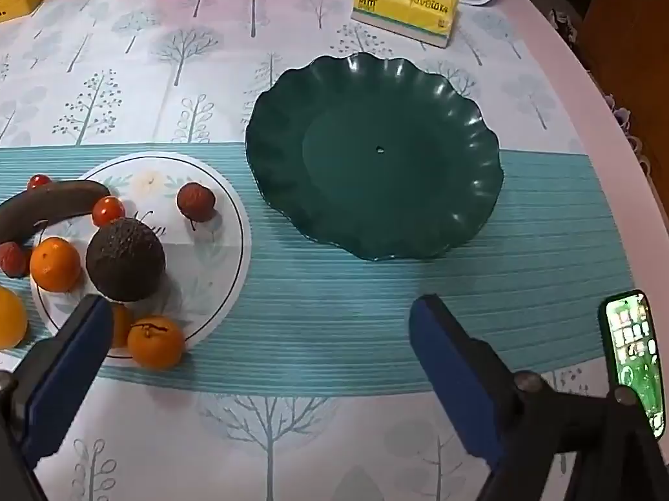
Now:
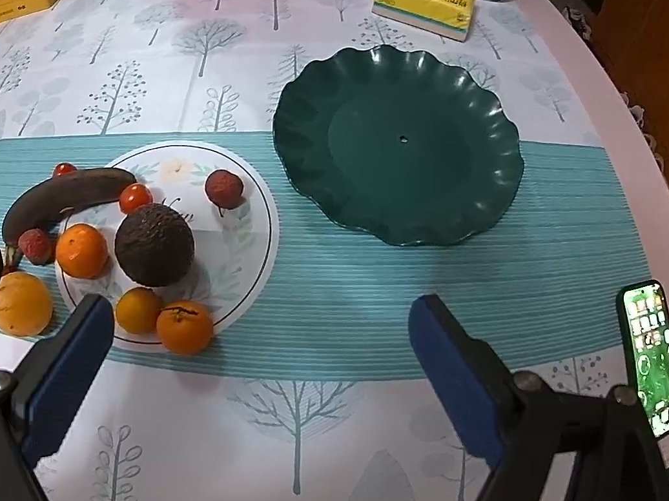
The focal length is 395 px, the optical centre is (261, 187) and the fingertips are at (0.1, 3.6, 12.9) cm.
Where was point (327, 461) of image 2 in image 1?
[300, 477]
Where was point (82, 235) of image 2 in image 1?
[55, 249]
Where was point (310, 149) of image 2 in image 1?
[284, 160]
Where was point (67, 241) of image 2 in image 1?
[40, 255]
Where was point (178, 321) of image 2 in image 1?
[148, 337]
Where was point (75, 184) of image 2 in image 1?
[49, 196]
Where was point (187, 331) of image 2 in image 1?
[157, 346]
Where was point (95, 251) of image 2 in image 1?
[68, 264]
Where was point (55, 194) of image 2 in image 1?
[30, 206]
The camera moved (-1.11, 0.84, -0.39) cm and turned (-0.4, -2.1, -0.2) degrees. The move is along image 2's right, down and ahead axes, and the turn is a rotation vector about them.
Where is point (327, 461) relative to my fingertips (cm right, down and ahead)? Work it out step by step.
Match in image 1: (300, 477)
Lens distortion: too large to triangulate
Depth by eye ~ 21.5 cm
Right of the camera ~ 4.4 cm
Down from the camera ~ 18.4 cm
Offset = (right, down, depth) - fingertips = (4.4, 18.4, 21.5) - (0.1, 3.6, 12.9) = (4.3, 14.8, 8.6) cm
Between the fingers? no
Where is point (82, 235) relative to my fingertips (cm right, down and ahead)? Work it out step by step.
Match in image 1: (55, 249)
Lens distortion: too large to triangulate
Depth by eye ~ 29.1 cm
Right of the camera ~ -14.3 cm
Down from the camera ~ 3.9 cm
Offset = (right, down, depth) - fingertips = (-14.3, 3.9, 29.1) - (0.1, 3.6, 12.9) = (-14.4, 0.3, 16.2) cm
Between the fingers? no
